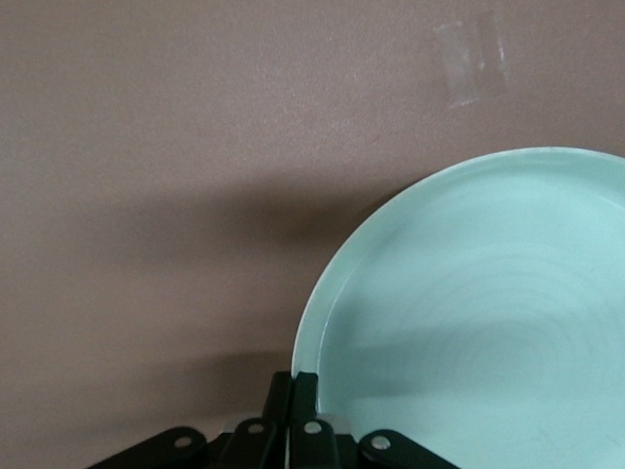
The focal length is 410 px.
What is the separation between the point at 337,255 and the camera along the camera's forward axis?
153 millimetres

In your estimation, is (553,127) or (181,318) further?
(181,318)

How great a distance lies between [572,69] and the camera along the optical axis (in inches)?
5.96

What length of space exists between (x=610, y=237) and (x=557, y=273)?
24mm

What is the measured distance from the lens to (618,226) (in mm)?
157

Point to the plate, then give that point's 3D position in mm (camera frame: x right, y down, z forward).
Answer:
(486, 323), at (73, 37, 171)

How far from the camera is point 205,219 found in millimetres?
168

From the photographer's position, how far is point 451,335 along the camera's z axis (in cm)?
17.2

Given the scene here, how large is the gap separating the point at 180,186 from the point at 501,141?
0.127 m

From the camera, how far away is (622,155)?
15.6cm

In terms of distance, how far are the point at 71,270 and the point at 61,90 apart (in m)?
0.072

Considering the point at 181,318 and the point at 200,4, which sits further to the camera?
the point at 181,318

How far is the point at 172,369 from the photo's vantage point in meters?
0.180

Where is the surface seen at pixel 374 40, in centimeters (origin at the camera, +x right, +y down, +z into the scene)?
(2.3, -7.2, 15.2)

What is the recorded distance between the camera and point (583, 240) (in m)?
0.160

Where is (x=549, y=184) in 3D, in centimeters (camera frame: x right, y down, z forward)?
(9.0, -1.9, 15.4)

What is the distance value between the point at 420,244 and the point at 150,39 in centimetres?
12.9
